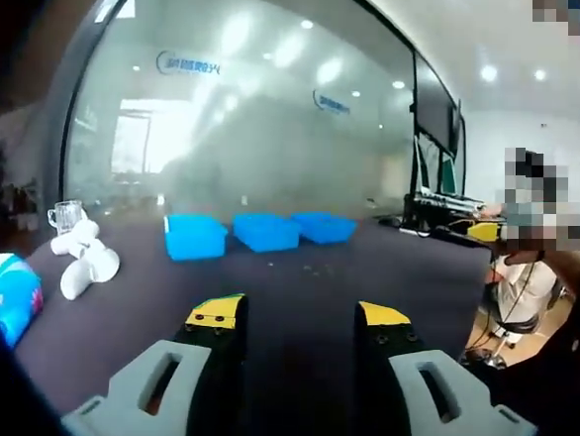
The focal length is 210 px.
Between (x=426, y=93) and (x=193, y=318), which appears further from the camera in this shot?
(x=426, y=93)

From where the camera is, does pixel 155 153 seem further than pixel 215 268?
Yes

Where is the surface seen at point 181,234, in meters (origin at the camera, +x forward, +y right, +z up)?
(0.330, -0.188, -0.029)

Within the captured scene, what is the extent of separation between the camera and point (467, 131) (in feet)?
8.30

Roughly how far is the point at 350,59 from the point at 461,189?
3324 millimetres

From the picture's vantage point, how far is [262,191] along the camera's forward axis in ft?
2.48

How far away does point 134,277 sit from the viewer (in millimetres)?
246

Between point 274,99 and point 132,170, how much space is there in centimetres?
55.5

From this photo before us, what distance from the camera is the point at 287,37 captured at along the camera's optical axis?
64.3 cm

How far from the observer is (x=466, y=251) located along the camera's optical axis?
1.521ft

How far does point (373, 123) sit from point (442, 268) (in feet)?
3.10

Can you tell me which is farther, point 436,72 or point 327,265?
point 436,72

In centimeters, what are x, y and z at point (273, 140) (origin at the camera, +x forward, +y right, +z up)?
(73.4, -6.3, 28.4)

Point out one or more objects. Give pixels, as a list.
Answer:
- white figurine (78, 263)
- glass mug (64, 216)
- blue packet (4, 295)

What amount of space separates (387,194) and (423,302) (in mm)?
1114

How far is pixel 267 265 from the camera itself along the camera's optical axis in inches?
14.55

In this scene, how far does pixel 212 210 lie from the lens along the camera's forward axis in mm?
666

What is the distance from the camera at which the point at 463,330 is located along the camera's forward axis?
160mm
